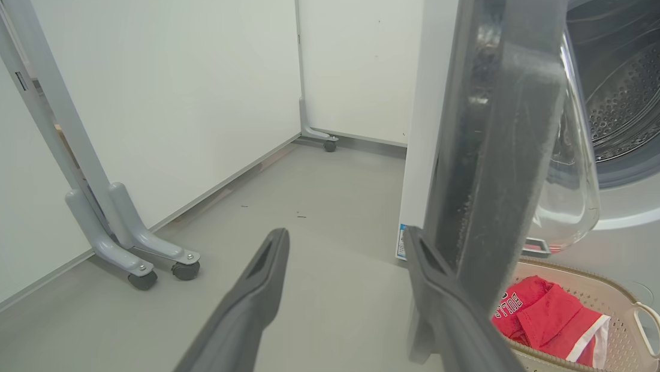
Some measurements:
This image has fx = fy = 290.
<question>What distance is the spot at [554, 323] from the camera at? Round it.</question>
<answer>41 centimetres</answer>
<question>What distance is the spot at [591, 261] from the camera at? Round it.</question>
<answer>53 centimetres</answer>
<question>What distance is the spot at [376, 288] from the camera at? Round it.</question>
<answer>68 centimetres</answer>
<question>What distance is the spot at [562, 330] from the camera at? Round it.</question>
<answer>40 centimetres</answer>
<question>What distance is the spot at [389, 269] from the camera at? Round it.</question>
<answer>73 centimetres</answer>
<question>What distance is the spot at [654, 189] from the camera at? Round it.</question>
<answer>45 centimetres</answer>
